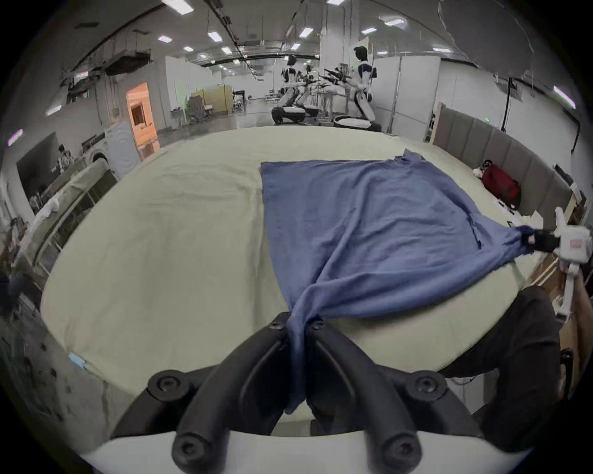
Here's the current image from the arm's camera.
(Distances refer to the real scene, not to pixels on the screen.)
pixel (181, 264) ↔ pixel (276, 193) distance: 21.7 centimetres
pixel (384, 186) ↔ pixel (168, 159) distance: 86.8 centimetres
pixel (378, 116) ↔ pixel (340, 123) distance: 169.2 centimetres
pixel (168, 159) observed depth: 61.4 centimetres
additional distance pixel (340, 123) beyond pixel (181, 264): 194.4 centimetres
